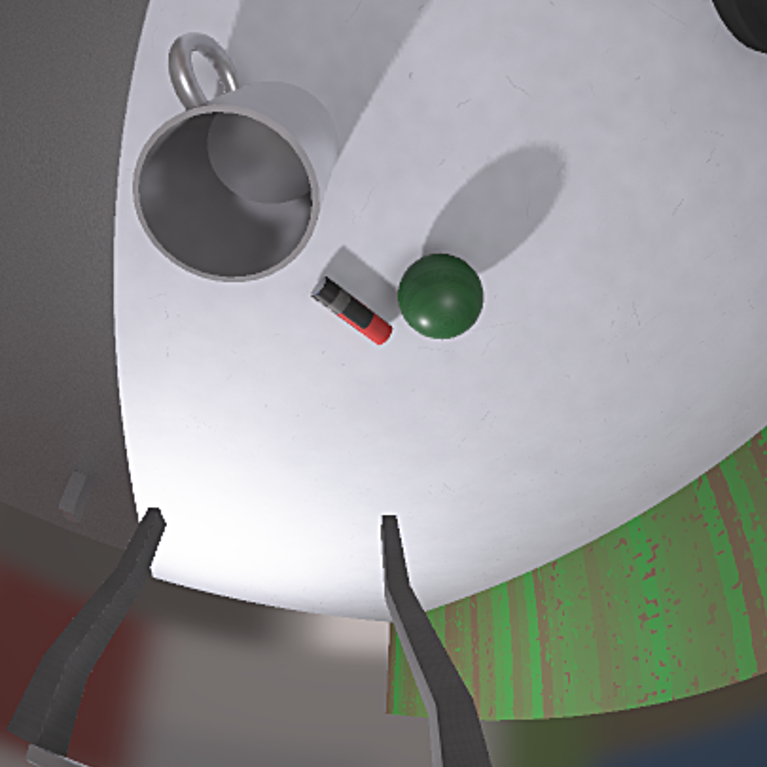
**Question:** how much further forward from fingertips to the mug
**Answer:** about 6.4 inches

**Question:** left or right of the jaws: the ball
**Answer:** right

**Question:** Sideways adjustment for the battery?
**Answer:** 1.3 inches to the right

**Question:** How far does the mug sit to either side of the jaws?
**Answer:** 1.6 inches to the left

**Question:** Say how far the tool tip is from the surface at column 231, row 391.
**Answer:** about 10.1 inches

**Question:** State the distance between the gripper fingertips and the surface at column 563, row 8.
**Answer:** about 11.8 inches

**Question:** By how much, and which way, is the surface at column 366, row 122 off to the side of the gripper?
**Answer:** 1.6 inches to the right

